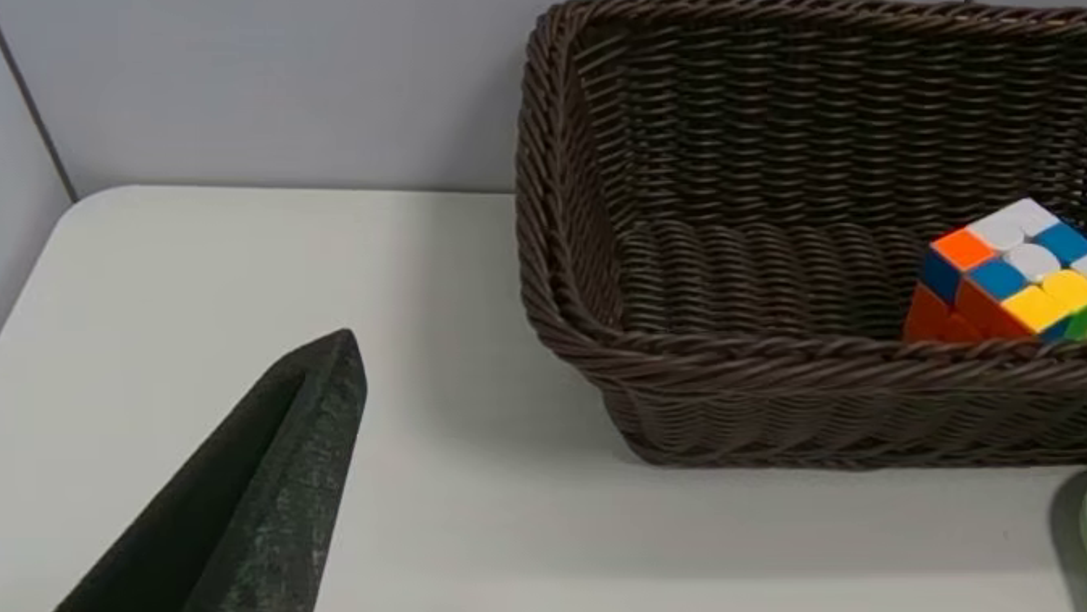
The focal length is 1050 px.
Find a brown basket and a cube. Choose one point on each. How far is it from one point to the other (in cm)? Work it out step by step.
Brown basket: at (771, 134), depth: about 45.6 cm
Cube: at (1023, 280), depth: about 37.9 cm
Offset in the image plane: about 11.0 cm
Depth offset = 45.6 - 37.9 = 7.7 cm
Total distance = sqrt(offset in the image plane^2 + depth offset^2) = sqrt(11.0^2 + 7.7^2) = 13.4 cm
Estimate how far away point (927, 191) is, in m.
0.48
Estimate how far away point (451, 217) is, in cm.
49.0
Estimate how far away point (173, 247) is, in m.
0.47
